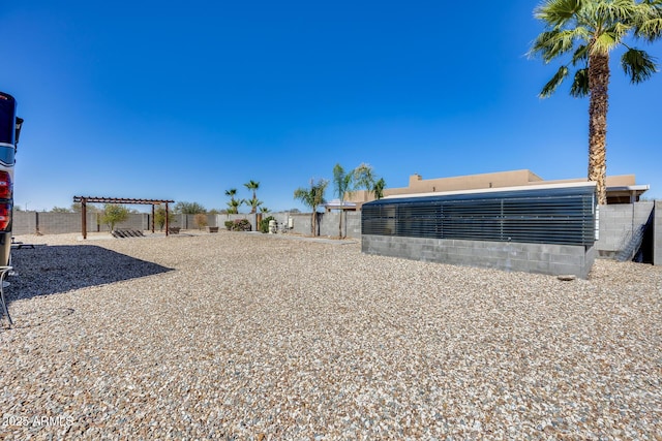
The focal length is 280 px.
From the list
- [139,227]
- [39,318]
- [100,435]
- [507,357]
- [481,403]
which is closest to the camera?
[100,435]

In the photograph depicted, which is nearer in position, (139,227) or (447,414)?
(447,414)

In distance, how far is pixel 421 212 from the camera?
914cm

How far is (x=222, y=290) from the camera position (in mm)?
5461

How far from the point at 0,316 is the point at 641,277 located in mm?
12274

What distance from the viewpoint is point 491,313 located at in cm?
420

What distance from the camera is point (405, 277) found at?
6668 mm

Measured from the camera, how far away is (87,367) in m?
2.67

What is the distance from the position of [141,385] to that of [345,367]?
70.3 inches

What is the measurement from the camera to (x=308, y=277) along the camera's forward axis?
6.66 m

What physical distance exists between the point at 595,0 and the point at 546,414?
45.2ft

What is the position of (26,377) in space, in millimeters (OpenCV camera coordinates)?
(-2704, 1396, 2500)

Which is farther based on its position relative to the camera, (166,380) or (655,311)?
(655,311)

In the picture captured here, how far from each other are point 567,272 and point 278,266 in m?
7.10

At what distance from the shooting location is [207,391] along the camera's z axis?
7.61 ft

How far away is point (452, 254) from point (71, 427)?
8444 mm

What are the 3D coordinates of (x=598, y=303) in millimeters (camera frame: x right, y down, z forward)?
(4454, 1378, 4691)

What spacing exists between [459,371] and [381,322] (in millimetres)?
1305

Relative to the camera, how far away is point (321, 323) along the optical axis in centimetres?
378

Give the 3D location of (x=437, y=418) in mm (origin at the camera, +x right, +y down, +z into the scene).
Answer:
(768, 1439, 2041)

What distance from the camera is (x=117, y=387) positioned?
7.76 feet

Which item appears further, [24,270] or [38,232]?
[38,232]

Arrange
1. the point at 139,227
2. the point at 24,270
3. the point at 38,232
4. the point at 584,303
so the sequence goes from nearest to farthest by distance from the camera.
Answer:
the point at 584,303 < the point at 24,270 < the point at 38,232 < the point at 139,227
